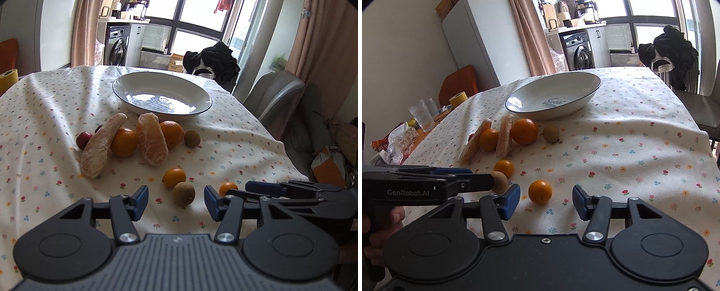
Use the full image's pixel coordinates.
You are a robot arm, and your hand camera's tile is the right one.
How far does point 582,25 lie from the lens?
164.7 cm

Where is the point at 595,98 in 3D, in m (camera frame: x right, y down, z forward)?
(0.103, -0.102, 0.326)

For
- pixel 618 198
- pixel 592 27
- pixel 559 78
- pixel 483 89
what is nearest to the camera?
pixel 618 198

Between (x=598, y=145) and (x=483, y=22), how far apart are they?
3.834ft

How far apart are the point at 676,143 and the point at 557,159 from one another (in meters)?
0.168

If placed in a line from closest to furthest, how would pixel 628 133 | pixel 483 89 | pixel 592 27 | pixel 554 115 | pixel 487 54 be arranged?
1. pixel 628 133
2. pixel 554 115
3. pixel 487 54
4. pixel 483 89
5. pixel 592 27

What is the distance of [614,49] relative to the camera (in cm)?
230.1

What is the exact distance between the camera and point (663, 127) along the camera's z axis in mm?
194

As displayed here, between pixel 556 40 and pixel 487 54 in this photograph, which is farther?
pixel 556 40

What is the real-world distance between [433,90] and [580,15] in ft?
8.207

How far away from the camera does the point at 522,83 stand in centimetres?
54.2

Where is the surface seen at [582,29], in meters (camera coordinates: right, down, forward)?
(0.458, -1.473, 1.652)

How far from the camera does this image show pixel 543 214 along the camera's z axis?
162 millimetres

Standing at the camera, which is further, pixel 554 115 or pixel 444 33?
pixel 444 33

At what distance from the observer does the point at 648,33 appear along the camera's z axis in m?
1.749

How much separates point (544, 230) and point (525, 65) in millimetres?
1321

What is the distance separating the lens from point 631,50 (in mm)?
2111

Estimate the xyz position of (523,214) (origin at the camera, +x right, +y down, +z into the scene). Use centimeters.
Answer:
(-2.4, 7.1, 16.8)

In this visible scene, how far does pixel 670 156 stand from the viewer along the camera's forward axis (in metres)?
0.162

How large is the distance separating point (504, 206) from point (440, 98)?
1.516 meters

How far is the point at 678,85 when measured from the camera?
2.613 feet

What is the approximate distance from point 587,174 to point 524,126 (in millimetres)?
115

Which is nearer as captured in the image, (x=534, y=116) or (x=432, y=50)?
(x=534, y=116)
